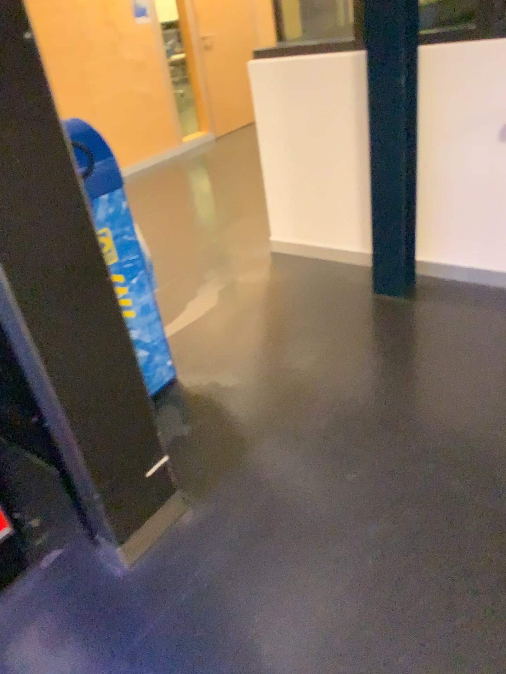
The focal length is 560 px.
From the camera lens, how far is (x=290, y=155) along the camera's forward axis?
9.94ft

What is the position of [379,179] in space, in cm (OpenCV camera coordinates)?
(57, -67, 247)

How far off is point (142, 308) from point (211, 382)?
430mm

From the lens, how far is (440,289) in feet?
8.87

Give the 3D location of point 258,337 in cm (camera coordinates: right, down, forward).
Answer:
(3, 3, 257)

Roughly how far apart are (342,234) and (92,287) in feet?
6.74

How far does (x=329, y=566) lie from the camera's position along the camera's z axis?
152cm

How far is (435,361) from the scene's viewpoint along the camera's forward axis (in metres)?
2.21

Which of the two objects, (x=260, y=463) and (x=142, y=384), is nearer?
(x=142, y=384)

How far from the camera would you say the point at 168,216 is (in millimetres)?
4285

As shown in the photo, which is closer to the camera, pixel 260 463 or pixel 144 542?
pixel 144 542

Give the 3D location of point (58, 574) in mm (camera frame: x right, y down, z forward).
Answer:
(-564, 711, 1621)

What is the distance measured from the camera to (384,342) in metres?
2.39

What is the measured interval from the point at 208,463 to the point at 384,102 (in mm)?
1608

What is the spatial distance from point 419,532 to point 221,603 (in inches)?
22.8

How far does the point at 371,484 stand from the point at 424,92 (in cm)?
172

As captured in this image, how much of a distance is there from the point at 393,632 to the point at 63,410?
3.13 ft

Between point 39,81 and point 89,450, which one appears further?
point 89,450

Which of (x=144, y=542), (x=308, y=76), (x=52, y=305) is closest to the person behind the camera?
(x=52, y=305)

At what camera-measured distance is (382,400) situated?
6.81 ft

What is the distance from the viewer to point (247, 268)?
3248 mm

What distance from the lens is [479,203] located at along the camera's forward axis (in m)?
2.54

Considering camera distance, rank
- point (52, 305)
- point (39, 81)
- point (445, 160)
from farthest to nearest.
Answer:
1. point (445, 160)
2. point (52, 305)
3. point (39, 81)
